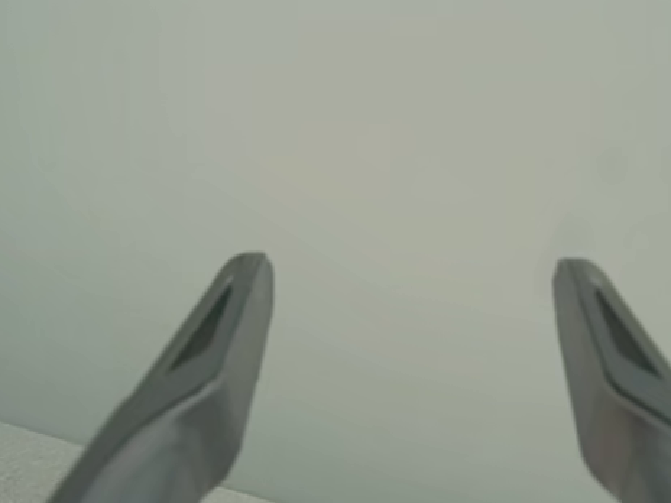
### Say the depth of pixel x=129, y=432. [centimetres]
8.0 centimetres

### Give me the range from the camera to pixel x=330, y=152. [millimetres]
539 millimetres

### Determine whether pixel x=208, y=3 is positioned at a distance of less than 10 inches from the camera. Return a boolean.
false

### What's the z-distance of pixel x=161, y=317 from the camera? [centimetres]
64.1 centimetres

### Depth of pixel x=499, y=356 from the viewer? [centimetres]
55.9 centimetres

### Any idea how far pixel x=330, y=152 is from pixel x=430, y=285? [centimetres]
12.9 centimetres

